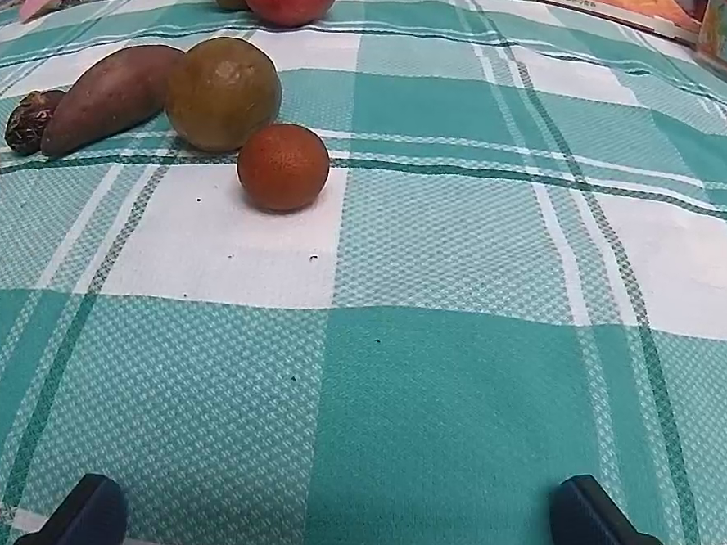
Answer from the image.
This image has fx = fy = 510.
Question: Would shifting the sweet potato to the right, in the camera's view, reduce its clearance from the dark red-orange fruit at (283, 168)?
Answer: yes

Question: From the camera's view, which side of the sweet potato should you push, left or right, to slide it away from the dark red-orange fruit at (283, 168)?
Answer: right

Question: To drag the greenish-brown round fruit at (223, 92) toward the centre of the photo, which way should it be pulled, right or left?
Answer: right

